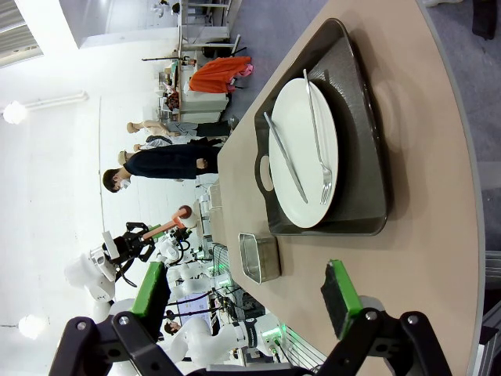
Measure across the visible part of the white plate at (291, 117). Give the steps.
True size ~ 25.3 cm
Opposite edges: (303, 80), (303, 227)
Apparent size = 227 - 80 = 147 px
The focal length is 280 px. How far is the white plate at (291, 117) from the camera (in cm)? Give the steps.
Depth = focal length * true size / apparent size = 280 * 25.3 / 147 = 48.2 cm
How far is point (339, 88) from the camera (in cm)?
38.1
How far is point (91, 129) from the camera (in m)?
4.034
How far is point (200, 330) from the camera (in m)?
1.036
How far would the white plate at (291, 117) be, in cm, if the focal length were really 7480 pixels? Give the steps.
Depth = focal length * true size / apparent size = 7480 * 25.3 / 147 = 1287.4 cm
